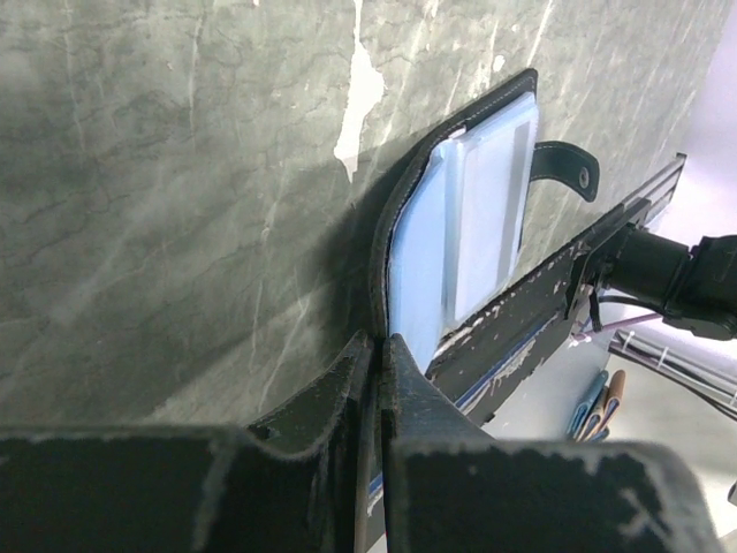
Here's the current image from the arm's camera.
> Of the surface at (693, 207) and the surface at (172, 245), which lies nearer to the camera?
(A) the surface at (693, 207) (B) the surface at (172, 245)
B
> Check which of the surface at (220, 365) and the surface at (622, 78) is farther from the camera.
(A) the surface at (622, 78) (B) the surface at (220, 365)
A
> For the surface at (554, 68) and the surface at (502, 431), which is farther from the camera?
(A) the surface at (554, 68) (B) the surface at (502, 431)
B
